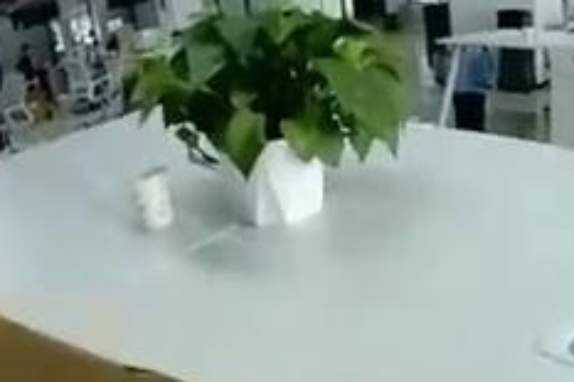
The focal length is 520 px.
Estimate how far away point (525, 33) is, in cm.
324.9
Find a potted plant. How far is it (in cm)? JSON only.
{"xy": [282, 89], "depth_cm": 60.6}
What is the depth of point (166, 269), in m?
0.66
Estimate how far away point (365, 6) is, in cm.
564.2
